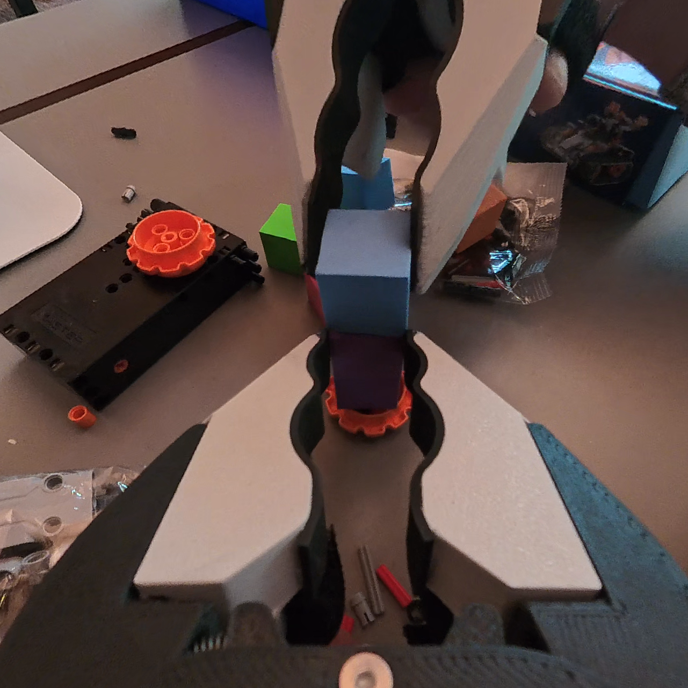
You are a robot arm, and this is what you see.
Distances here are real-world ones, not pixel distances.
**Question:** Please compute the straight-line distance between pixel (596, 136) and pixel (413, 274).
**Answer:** 0.214 metres

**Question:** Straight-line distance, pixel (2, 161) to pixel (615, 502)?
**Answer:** 0.395 metres

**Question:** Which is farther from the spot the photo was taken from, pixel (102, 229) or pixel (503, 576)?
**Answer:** Pixel (102, 229)

